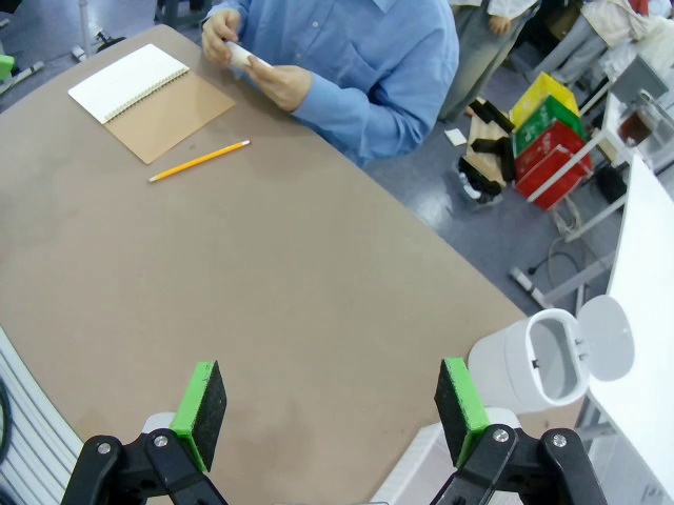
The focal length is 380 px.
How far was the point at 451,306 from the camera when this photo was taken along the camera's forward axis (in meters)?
0.588

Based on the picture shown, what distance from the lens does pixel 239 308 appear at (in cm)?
49.2

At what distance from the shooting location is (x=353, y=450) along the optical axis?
453mm

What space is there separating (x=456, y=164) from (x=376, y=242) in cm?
171.5

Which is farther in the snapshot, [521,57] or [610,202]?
[521,57]

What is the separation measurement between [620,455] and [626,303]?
0.913 meters

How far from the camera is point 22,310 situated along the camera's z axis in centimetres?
39.2

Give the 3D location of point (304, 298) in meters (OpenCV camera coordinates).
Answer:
(-0.044, 0.050, 0.525)

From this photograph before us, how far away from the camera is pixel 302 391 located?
46.9 centimetres

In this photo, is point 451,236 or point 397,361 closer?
point 397,361

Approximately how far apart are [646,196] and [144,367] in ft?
5.150

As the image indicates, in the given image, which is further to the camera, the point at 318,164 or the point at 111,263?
the point at 318,164

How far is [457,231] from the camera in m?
1.878

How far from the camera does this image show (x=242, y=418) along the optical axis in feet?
1.424

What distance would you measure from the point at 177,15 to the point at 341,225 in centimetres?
217.6

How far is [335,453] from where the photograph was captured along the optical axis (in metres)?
0.446

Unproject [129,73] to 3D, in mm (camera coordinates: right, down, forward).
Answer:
(-404, -367, 603)
